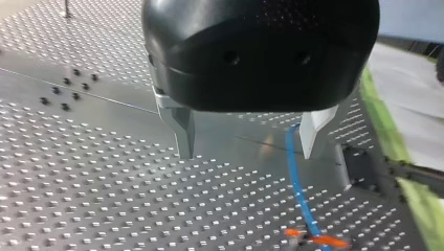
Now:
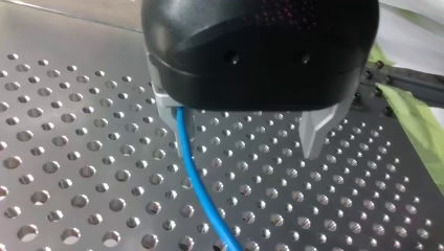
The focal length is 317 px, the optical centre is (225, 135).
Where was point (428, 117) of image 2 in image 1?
[436, 206]
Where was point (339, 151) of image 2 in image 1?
[358, 222]
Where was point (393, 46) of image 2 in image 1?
[420, 147]
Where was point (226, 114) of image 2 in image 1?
[282, 190]
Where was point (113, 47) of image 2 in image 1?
[218, 144]
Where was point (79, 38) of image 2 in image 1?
[200, 138]
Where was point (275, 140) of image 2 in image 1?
[313, 210]
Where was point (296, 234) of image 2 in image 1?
out of view
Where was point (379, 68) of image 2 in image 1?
[402, 165]
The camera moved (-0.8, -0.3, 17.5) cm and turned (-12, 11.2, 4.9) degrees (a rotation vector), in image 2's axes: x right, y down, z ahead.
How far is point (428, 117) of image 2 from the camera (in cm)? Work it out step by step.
Same point in image 1: (436, 206)
Lens distortion: small
Without the rotation = (436, 206) rotated by (12, -11.2, -4.9) degrees = (355, 121)
Parallax in x = 355 - 428 = -73 px
Pixels from centre = 355 - 225 = 130 px
Depth = (focal length * move right - pixels from centre * move ahead) / parallax = (317 * (-0.8) - 130 * 17.5) / (-73) = (-253.6 - 2275) / (-73) = -2528.6 / (-73) = 34.6 cm
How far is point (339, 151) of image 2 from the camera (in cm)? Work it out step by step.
Same point in image 1: (358, 222)
Lens distortion: small
Without the rotation = (358, 222) rotated by (12, -11.2, -4.9) degrees = (290, 142)
Parallax in x = 290 - 339 = -49 px
Pixels from centre = 290 - 225 = 65 px
Depth = (focal length * move right - pixels from centre * move ahead) / parallax = (317 * (-0.8) - 65 * 17.5) / (-49) = (-253.6 - 1137.5) / (-49) = -1391.1 / (-49) = 28.4 cm
